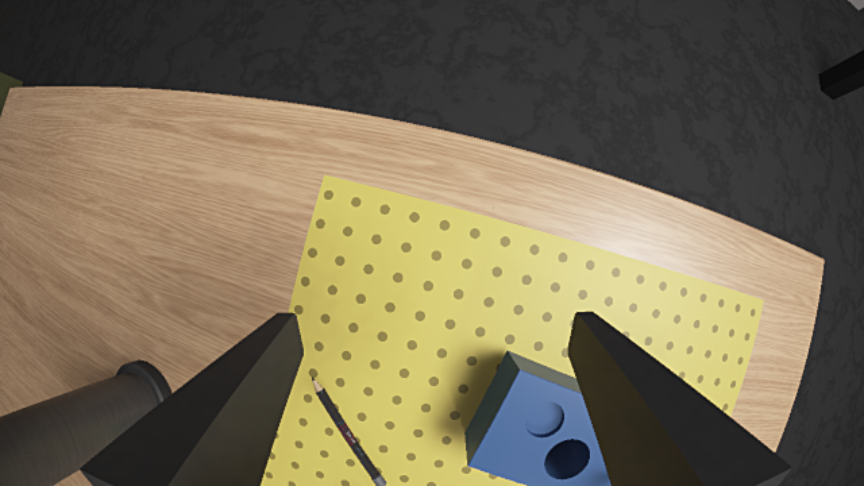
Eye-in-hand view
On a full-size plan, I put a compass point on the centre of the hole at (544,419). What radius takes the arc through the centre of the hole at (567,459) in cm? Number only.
4.4
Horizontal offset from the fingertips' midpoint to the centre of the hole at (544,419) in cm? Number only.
12.3
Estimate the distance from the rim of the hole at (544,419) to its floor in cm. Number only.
0.6
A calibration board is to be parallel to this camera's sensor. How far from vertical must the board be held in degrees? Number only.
86
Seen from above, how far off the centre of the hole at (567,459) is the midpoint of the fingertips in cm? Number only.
16.6
